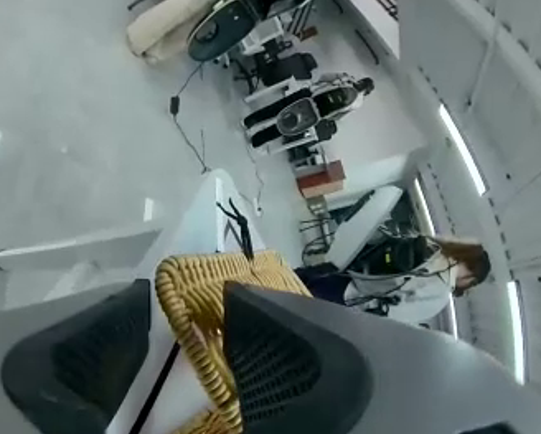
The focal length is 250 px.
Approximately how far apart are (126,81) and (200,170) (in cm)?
85.2

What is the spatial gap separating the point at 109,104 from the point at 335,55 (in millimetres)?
5610

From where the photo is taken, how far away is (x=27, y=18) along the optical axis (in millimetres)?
515

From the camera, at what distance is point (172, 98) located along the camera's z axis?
1.604 m

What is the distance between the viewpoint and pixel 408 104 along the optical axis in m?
4.992

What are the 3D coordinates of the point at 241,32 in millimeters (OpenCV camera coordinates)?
(-102, -1044, 1189)

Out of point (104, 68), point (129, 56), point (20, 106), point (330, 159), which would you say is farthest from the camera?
point (330, 159)

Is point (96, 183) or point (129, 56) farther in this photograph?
point (129, 56)

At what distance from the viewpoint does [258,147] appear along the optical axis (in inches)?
135.85

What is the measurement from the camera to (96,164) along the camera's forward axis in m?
0.899

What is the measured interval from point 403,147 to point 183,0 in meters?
5.248

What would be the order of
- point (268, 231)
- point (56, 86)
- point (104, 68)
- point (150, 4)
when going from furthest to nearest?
1. point (268, 231)
2. point (150, 4)
3. point (104, 68)
4. point (56, 86)

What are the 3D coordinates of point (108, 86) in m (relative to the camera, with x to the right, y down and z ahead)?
(-0.840, -0.686, 1.006)

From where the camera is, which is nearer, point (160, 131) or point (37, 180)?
point (37, 180)

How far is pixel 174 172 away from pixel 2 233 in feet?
3.521

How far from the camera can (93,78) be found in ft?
2.978

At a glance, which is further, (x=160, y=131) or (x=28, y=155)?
(x=160, y=131)

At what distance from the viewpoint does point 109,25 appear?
1.038m

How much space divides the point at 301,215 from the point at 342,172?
4.353ft

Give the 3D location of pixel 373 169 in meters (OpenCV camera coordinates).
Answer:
(2.272, -0.959, 5.536)

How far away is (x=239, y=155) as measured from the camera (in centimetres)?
269.4

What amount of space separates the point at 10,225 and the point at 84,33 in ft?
3.696

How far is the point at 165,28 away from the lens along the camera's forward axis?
1184 millimetres
